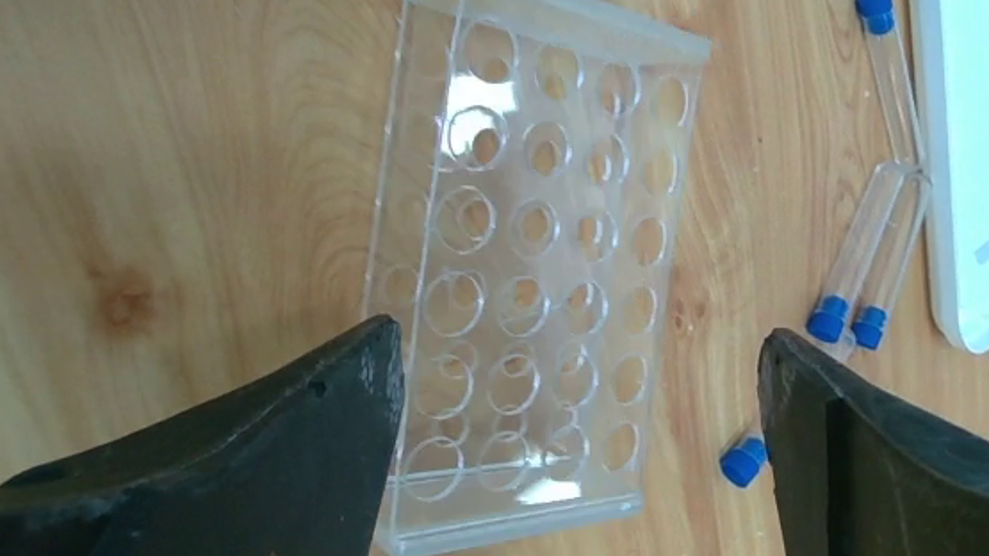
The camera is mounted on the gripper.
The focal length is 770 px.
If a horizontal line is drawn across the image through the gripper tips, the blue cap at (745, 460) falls below it.
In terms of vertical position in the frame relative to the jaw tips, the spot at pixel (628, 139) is further up.
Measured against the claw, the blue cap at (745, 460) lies right.
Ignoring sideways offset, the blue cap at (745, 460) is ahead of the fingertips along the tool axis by 4.0cm.
